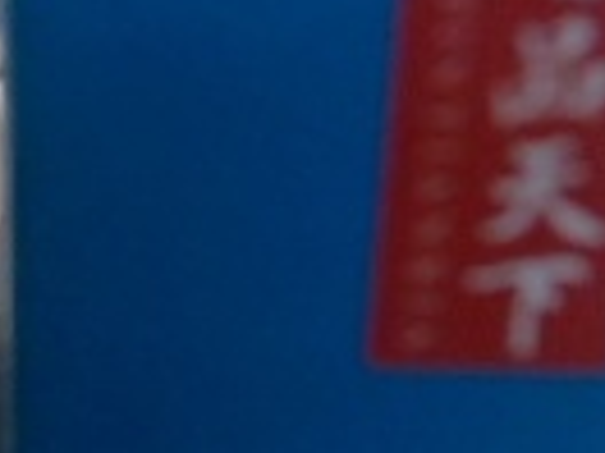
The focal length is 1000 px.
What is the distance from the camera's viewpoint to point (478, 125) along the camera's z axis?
0.05 m

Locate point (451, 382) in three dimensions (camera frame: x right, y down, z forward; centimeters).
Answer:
(0.8, 0.9, 5.8)

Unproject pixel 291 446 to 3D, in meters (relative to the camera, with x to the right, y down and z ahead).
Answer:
(-0.001, 0.012, 0.058)

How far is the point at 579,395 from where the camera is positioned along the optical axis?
5.9 centimetres

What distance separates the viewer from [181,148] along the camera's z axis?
0.05 meters

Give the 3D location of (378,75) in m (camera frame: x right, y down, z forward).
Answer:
(0.004, -0.008, 0.052)

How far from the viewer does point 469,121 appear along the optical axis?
0.05m

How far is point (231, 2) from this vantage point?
50 millimetres

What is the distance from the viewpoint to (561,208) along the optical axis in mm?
55

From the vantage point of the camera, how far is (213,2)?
49 millimetres

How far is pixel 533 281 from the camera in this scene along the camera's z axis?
0.06m

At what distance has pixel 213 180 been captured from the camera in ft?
0.17
